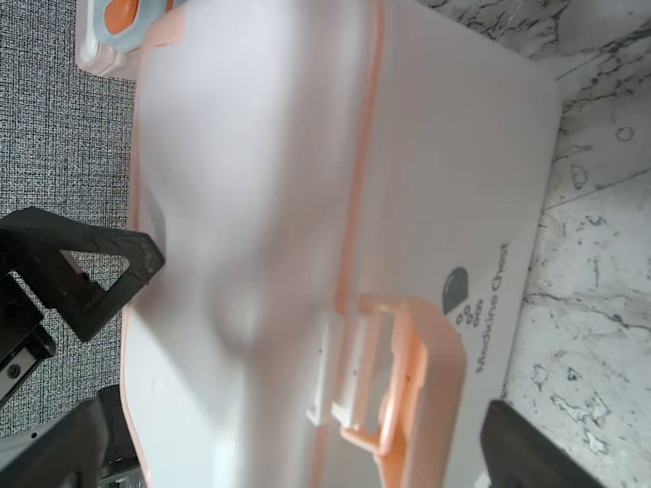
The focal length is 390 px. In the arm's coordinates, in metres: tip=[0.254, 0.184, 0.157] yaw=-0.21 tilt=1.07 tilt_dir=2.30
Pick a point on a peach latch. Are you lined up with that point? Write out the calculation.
Peach latch: pixel (411, 441)
Spot straight below the gripper: (352, 409)
Error right in the image ≈ 0.019 m
Error up in the image ≈ -0.001 m
Image right, in the arm's axes = (cos(yaw), sin(yaw)) = (cos(-0.21), sin(-0.21)) = (0.978, -0.208)
Image up, in the arm's axes = (-sin(yaw), cos(yaw)) = (0.208, 0.978)
Move = error right × image right + error up × image up = 0.019 × (0.978, -0.208) + (-0.001) × (0.208, 0.978) = (0.018, -0.005) m
Target = tip + move = (0.254, 0.184) + (0.018, -0.005) = (0.272, 0.179) m
Length of the move = √(0.018² + (-0.005)²) = 0.019 m
Lined up (within 0.02 m)? 0.019 < 0.02, so yes
